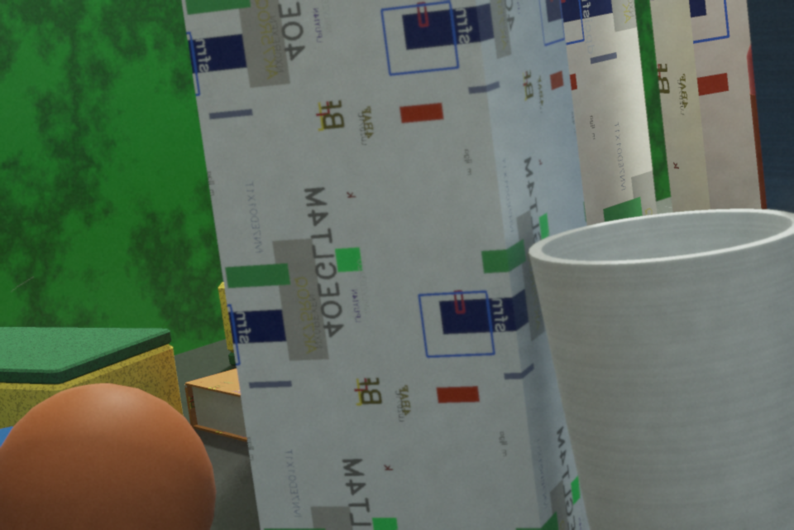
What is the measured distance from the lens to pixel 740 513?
17.06 inches

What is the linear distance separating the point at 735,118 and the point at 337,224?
46.6 centimetres

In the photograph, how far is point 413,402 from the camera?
477mm

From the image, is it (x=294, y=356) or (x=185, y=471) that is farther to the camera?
(x=185, y=471)

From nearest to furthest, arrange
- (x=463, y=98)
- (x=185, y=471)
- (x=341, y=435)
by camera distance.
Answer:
(x=463, y=98) < (x=341, y=435) < (x=185, y=471)

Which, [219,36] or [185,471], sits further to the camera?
[185,471]

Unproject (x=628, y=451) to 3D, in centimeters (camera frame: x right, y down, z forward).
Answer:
(5.4, 4.3, 43.4)

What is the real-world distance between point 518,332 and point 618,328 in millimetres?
43

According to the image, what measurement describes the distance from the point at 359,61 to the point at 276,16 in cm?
2.5

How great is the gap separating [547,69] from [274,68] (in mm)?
75

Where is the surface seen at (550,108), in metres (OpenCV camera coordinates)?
(0.041, -0.042, 0.497)

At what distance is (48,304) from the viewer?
1233 millimetres

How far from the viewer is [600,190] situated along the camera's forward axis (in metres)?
0.921

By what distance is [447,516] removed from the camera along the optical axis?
480mm

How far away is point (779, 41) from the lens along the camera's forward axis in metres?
0.462

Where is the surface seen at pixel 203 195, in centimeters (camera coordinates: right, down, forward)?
(-13.8, -5.0, 132.7)

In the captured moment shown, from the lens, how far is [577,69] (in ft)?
2.970

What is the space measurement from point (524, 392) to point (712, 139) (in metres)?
0.457

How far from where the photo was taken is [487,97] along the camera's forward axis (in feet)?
1.484

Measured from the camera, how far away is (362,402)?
48.2 cm

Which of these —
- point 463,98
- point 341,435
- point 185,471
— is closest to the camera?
point 463,98

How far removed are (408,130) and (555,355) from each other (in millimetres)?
67
